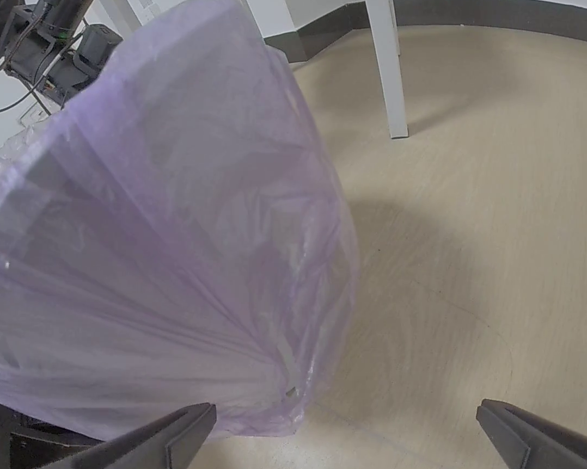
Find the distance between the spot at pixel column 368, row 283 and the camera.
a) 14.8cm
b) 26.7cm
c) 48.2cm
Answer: b
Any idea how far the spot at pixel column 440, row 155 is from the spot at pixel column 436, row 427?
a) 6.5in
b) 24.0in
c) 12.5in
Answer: c
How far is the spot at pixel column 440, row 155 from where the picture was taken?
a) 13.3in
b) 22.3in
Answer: a
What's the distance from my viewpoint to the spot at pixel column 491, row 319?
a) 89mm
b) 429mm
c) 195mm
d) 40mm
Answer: c
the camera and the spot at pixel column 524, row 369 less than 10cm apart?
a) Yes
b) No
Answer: b
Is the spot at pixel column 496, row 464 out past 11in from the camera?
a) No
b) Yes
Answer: a
